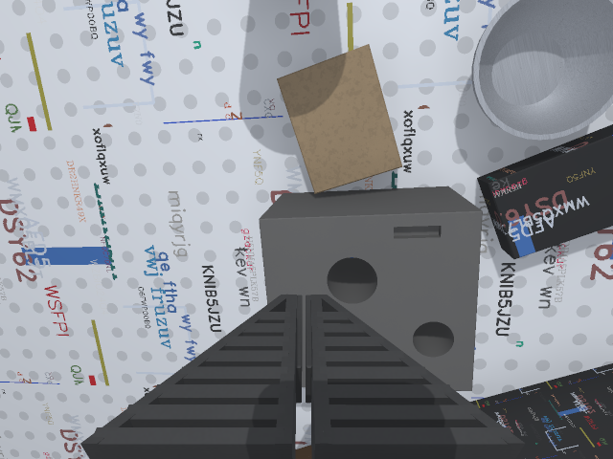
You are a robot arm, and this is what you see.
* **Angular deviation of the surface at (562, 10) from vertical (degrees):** 30
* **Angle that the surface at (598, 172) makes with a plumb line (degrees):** 90
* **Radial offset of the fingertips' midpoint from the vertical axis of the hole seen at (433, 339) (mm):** 92
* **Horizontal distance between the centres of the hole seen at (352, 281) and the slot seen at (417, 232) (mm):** 45
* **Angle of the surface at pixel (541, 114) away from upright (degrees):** 40
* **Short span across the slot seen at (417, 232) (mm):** 7
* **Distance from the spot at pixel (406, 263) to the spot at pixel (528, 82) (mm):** 146
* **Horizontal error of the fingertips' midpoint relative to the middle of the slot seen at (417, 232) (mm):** 48
